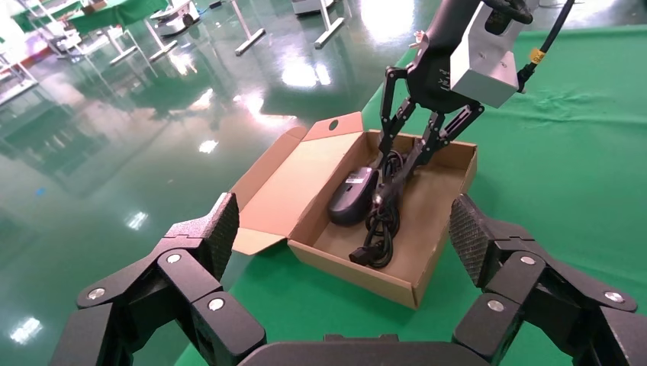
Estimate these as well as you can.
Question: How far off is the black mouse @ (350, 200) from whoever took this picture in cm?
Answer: Around 48.7 cm

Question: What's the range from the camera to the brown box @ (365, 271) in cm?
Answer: Around 38.9 cm

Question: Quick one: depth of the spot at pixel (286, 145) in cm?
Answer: Around 67.1 cm

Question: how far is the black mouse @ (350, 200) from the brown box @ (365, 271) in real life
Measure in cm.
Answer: Around 12.7 cm

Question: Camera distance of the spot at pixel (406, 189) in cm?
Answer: Around 50.6 cm

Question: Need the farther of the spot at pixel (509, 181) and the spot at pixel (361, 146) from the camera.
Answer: The spot at pixel (361, 146)

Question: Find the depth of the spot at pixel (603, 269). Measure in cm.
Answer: Around 36.0 cm

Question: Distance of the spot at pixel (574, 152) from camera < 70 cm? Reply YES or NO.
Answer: YES

